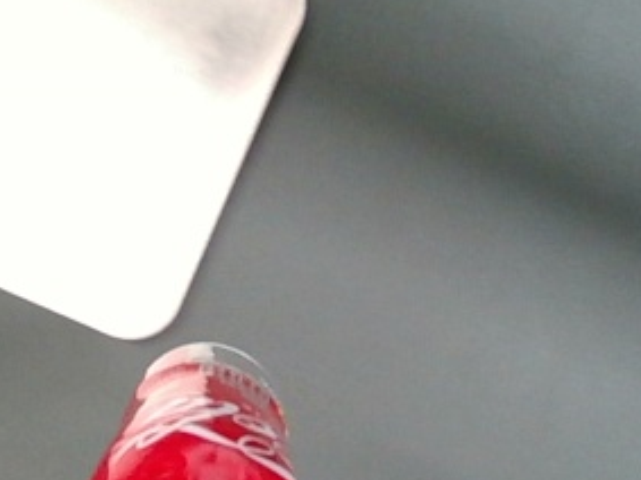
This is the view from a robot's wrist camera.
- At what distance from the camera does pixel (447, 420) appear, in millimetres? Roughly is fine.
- 601mm from the camera.
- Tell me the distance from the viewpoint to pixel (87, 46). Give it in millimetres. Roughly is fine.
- Around 553mm.
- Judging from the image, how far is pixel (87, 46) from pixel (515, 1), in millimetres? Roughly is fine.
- 281mm
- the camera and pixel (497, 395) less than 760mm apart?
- yep
